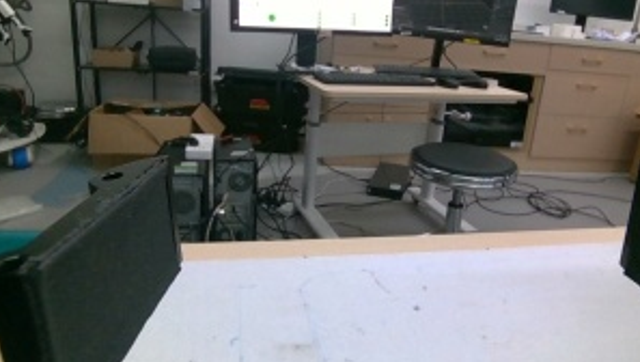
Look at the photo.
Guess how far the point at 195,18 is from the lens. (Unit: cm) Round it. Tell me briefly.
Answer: The estimated depth of the point at 195,18 from the camera is 294 cm.
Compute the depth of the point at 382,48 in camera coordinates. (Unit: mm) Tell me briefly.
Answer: The point at 382,48 appears at a camera distance of 2494 mm.
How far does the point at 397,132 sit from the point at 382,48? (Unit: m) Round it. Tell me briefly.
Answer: The 3D distance between the point at 382,48 and the point at 397,132 comes to 0.69 m.
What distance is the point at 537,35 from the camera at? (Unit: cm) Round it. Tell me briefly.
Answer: The point at 537,35 has a depth from the camera of 260 cm.
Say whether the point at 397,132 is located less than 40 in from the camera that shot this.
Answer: No
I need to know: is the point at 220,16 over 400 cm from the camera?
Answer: No
